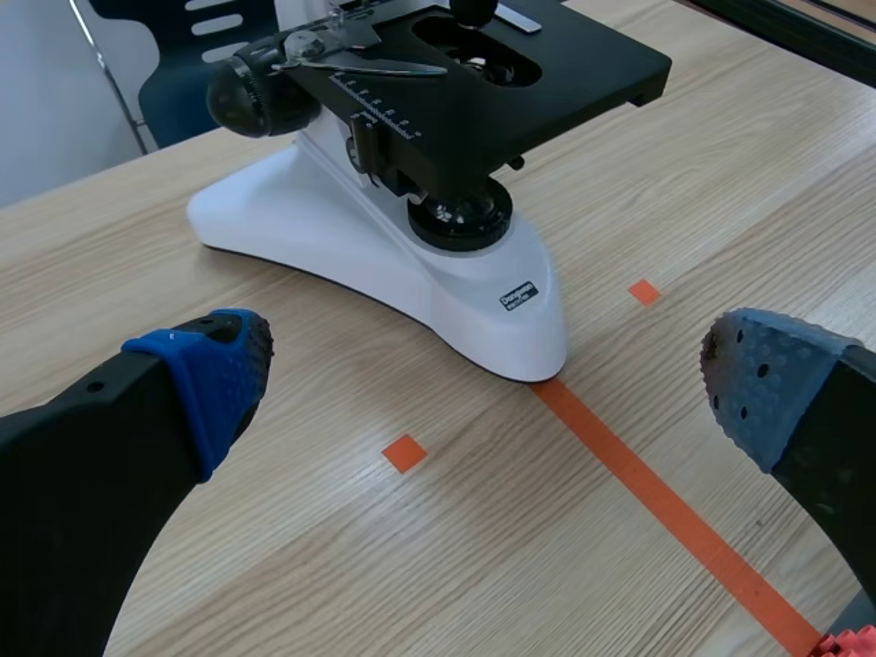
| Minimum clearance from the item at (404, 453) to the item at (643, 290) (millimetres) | 198 |
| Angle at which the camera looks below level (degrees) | 53 |
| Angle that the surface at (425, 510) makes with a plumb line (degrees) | 90 |
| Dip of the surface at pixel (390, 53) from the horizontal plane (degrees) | 4 |
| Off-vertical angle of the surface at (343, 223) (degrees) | 61 |
